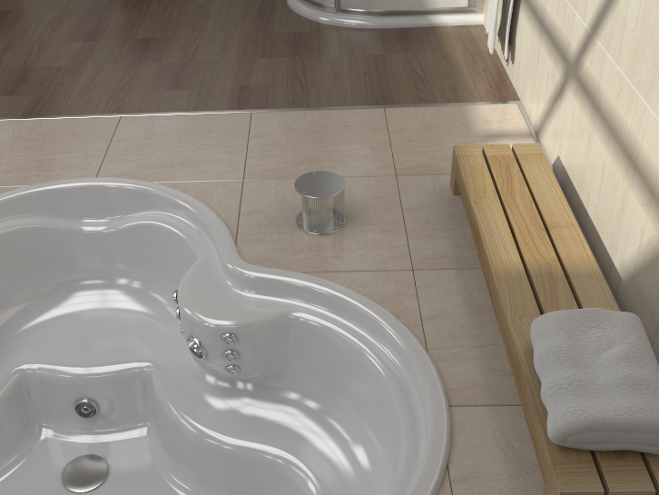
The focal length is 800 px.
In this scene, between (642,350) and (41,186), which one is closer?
(642,350)

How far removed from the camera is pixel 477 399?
6.05 feet

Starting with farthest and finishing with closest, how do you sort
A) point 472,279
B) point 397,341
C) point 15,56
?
1. point 15,56
2. point 472,279
3. point 397,341

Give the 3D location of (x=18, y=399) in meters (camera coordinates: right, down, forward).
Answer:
(-0.98, 0.48, 2.49)

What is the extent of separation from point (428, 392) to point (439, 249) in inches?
22.8

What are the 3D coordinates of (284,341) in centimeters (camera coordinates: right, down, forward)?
(-12, 26, 221)

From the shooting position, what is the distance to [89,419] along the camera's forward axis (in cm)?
256

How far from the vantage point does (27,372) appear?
2.50m

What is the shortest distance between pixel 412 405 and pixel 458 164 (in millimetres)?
830

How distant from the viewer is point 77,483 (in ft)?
7.94

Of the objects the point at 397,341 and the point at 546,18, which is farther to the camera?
the point at 546,18

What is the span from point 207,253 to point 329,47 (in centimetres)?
149

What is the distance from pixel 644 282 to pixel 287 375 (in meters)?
0.97

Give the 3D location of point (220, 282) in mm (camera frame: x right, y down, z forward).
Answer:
(-311, 98, 2276)

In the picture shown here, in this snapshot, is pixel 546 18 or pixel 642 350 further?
pixel 546 18

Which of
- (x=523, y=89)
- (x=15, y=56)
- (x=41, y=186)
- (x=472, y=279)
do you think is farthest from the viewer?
(x=15, y=56)

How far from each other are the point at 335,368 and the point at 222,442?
394 millimetres

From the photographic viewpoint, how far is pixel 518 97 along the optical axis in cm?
308

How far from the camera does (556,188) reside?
2.30 meters

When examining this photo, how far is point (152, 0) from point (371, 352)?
275cm

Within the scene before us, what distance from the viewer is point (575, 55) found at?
240cm

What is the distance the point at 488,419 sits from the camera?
180 centimetres

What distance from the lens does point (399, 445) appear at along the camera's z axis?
189cm
